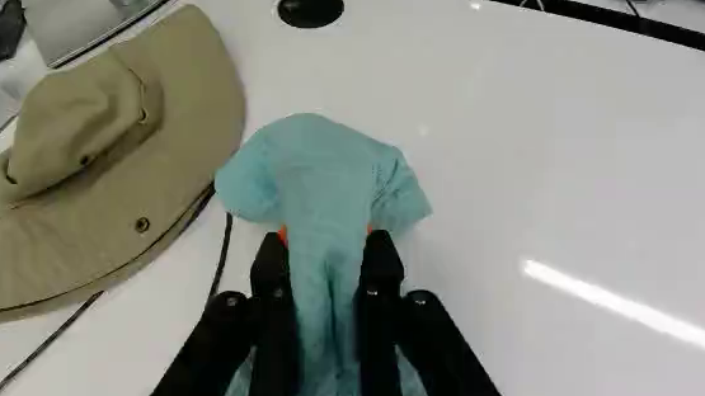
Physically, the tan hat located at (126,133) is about 313 millimetres in length.
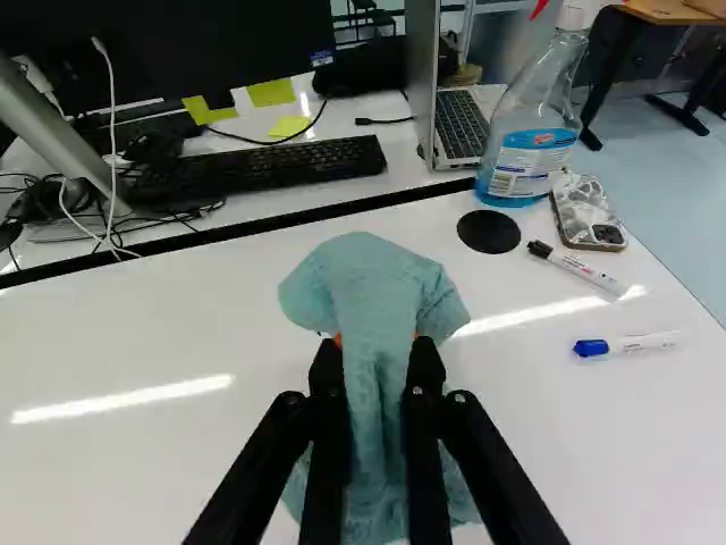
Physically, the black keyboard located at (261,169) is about 426 millimetres in length.
